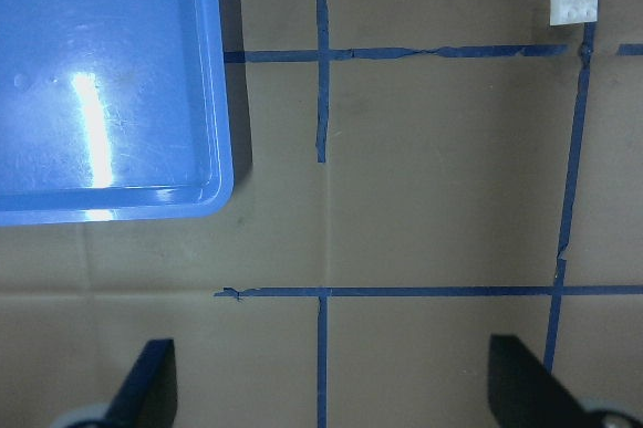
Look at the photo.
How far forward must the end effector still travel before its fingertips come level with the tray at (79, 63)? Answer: about 33.3 centimetres
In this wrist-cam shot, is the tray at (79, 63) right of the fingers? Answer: no
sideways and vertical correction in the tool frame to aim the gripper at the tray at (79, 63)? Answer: 21.1 centimetres left, 11.4 centimetres up
